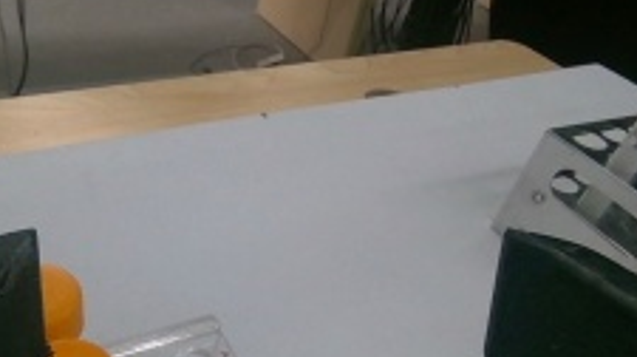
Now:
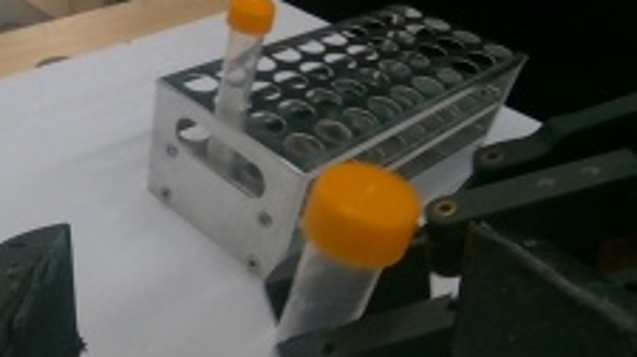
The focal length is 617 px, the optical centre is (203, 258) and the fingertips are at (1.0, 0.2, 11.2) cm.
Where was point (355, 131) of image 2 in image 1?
out of view
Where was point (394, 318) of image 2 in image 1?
out of view
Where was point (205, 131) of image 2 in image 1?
[575, 186]
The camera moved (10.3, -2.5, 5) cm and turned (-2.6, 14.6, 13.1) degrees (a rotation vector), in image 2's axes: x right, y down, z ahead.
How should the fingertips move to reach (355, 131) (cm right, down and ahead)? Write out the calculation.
Same point in image 1: out of view, so can't triangulate
Estimated depth ≈ 30.9 cm
Right of the camera = (x - centre x) * depth / focal length = (355 - 203) * 30.9 / 617 = 7.6 cm
Down from the camera = (y - centre y) * depth / focal length = (131 - 258) * 30.9 / 617 = -6.4 cm
From the fingertips = (right, down, depth) - fingertips = (7.6, -6.4, 30.9) - (1.0, 0.2, 11.2) = (6.6, -6.6, 19.7) cm
Would the fingertips close on that exact spot? no
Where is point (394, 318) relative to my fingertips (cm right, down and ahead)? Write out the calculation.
Same point in image 1: out of view, so can't triangulate
Estimated depth ≈ 12.8 cm
Right of the camera = (x - centre x) * depth / focal length = (394 - 203) * 12.8 / 617 = 4.0 cm
Down from the camera = (y - centre y) * depth / focal length = (318 - 258) * 12.8 / 617 = 1.2 cm
From the fingertips = (right, down, depth) - fingertips = (4.0, 1.2, 12.8) - (1.0, 0.2, 11.2) = (3.0, 1.0, 1.6) cm
Would the fingertips close on that exact spot? maybe
